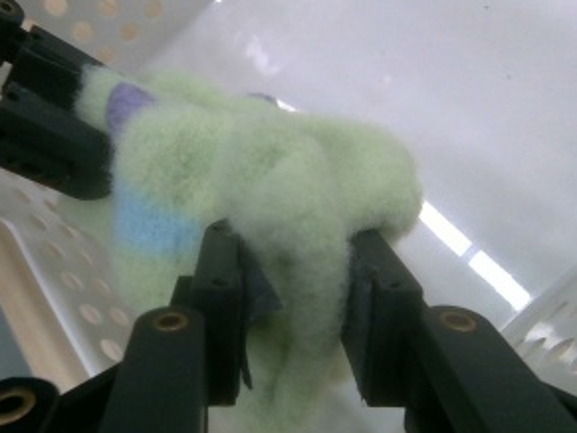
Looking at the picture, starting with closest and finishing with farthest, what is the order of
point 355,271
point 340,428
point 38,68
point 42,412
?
point 42,412 → point 355,271 → point 38,68 → point 340,428

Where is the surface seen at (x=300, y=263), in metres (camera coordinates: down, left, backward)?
(0.009, -0.002, -0.080)

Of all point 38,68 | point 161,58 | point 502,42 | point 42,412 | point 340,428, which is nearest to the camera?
point 42,412

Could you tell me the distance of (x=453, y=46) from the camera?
0.583ft

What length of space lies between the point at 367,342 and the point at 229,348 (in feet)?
0.077

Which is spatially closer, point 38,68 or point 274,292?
point 274,292

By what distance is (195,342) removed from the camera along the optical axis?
0.196 feet

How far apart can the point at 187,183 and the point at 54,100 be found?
68 mm

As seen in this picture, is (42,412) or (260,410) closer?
(42,412)

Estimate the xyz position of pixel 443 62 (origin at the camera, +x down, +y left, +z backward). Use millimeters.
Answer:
(-61, -60, -177)

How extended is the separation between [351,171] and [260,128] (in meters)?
0.020

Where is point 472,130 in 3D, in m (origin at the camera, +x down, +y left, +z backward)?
(-0.032, -0.068, -0.167)

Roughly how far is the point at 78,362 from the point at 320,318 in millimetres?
140

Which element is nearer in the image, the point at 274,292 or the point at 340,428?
the point at 274,292

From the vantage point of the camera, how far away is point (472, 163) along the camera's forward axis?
0.535ft

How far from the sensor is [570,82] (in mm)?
163

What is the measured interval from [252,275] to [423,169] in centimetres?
10.5

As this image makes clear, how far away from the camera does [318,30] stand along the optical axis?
7.67 inches

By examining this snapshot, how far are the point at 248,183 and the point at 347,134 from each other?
0.025m

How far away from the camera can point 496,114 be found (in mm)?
166

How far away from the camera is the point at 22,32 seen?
119 millimetres

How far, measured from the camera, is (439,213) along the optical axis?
161mm

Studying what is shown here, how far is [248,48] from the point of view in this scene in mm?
201
